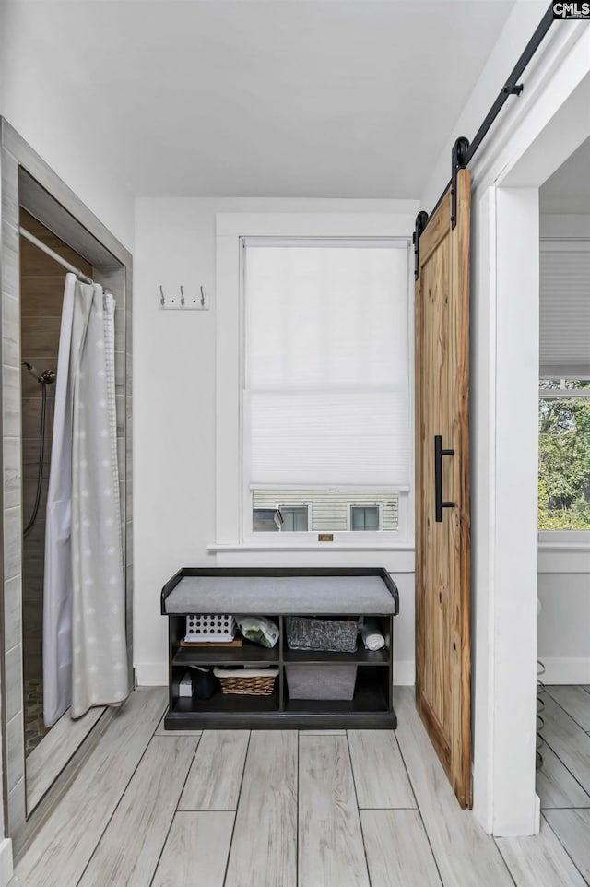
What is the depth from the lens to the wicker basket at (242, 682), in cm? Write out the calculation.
Edges: (214, 675), (278, 675)
True span parallel to the image plane: about 30.6 cm
Span in pixels = 278 - 214 = 64 px
Focal length: about 580 px
Distance from the camera = focal length * true span / span in pixels = 580 * 30.6 / 64 = 277.3 cm
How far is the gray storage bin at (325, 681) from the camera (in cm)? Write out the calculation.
Edges: (286, 682), (355, 682)
True span parallel to the image plane: about 32.2 cm
Span in pixels = 355 - 286 = 69 px
Distance from the camera = focal length * true span / span in pixels = 580 * 32.2 / 69 = 270.7 cm
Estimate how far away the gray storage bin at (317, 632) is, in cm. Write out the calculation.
Edges: (285, 633), (358, 636)
True span parallel to the image plane: about 33.9 cm
Span in pixels = sqrt((358 - 285)^2 + (636 - 633)^2) = 73 px
Distance from the camera = focal length * true span / span in pixels = 580 * 33.9 / 73 = 269.3 cm
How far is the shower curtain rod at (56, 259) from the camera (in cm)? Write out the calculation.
Edges: (18, 230), (93, 286)
True span parallel to the image plane: about 36.9 cm
Span in pixels = sqrt((93 - 18)^2 + (286 - 230)^2) = 94 px
Distance from the camera = focal length * true span / span in pixels = 580 * 36.9 / 94 = 227.7 cm
